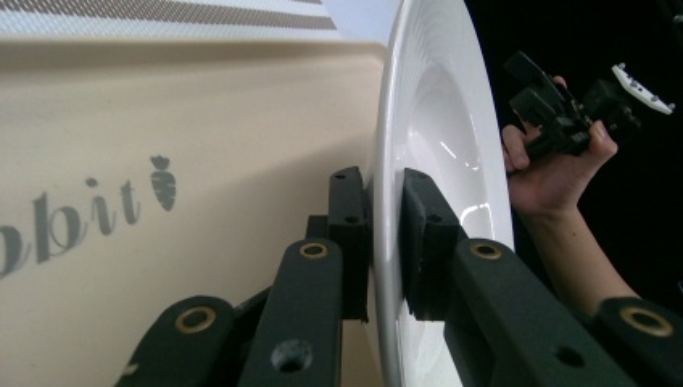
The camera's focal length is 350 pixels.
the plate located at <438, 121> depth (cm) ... 21
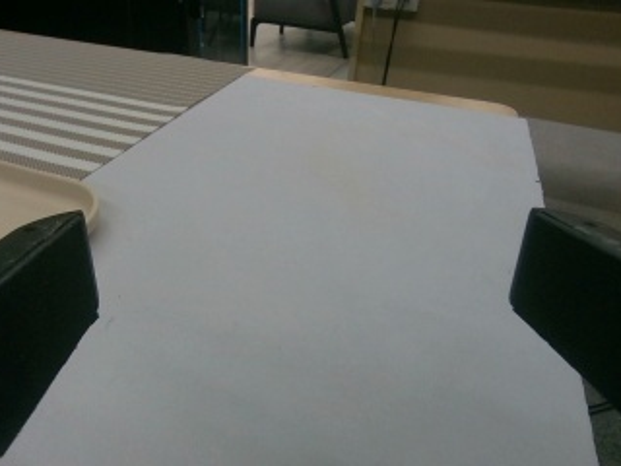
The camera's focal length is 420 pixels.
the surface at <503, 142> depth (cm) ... 35
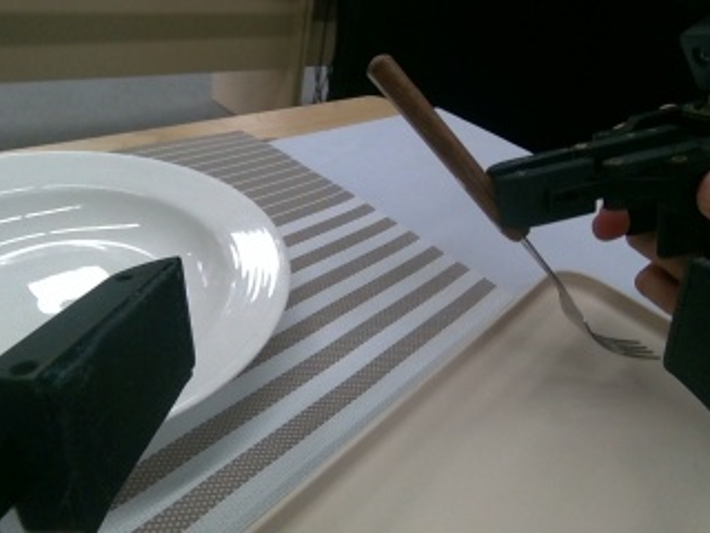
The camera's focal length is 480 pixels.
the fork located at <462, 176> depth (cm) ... 20
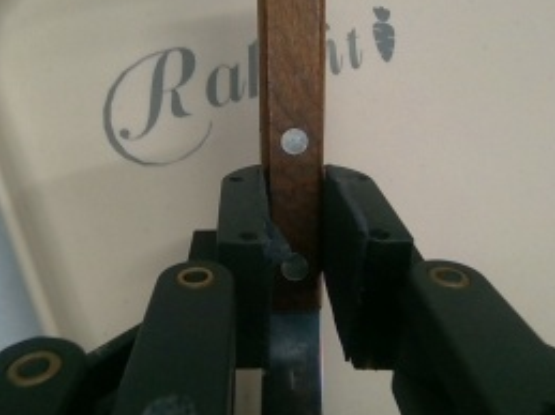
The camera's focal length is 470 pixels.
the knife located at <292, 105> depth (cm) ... 10
